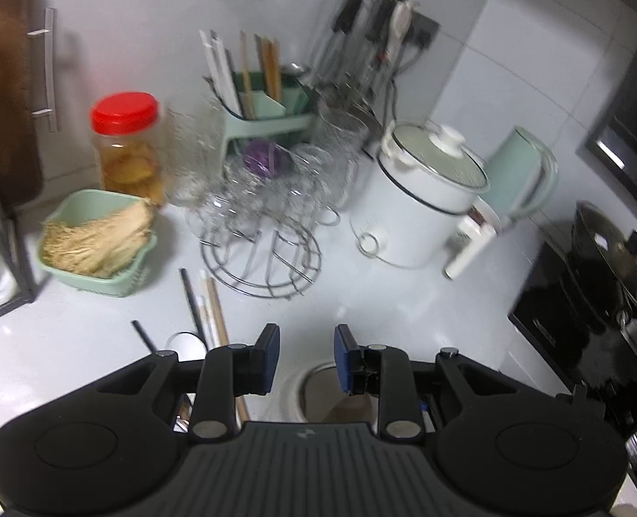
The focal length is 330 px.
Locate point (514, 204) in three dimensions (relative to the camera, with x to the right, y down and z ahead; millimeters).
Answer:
(457, -125, 662)

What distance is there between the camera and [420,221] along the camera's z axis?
441 mm

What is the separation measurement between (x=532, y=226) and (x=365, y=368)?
98.9 centimetres

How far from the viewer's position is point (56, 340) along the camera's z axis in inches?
10.62

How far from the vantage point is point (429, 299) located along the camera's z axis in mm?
494

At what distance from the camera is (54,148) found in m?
0.327

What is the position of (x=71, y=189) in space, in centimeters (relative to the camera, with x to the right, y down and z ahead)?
(-37.9, -10.6, 39.4)

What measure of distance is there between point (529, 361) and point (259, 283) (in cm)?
47.6

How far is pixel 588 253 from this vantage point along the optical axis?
497 millimetres

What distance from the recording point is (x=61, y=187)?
0.378m

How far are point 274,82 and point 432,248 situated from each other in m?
0.346

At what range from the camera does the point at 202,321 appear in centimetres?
35.3

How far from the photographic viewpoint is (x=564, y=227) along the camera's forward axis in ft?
2.624

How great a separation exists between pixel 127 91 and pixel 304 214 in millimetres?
313

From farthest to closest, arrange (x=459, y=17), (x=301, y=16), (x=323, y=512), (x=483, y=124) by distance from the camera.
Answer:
(x=483, y=124), (x=459, y=17), (x=301, y=16), (x=323, y=512)

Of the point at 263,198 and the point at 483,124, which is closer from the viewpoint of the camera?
the point at 263,198

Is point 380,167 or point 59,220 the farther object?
point 380,167

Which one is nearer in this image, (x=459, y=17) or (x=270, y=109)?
(x=270, y=109)

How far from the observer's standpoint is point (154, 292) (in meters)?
0.356

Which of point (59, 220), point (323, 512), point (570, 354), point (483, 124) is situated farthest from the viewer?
point (483, 124)

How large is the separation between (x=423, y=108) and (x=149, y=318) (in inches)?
38.01

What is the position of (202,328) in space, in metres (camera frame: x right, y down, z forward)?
(-0.129, 0.079, 0.347)

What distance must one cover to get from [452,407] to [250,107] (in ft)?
1.533
